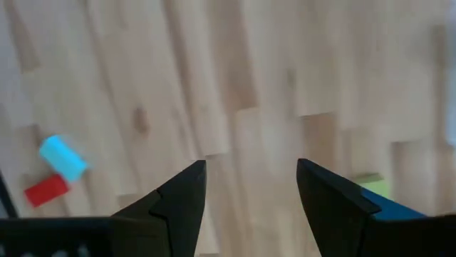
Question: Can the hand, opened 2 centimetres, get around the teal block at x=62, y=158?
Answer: no

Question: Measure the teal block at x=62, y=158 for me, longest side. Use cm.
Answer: It's 6.8 centimetres long.

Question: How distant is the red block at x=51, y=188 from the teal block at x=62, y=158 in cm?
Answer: Estimated: 5.2 centimetres.

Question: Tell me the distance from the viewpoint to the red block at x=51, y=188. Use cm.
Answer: Around 32.4 centimetres.

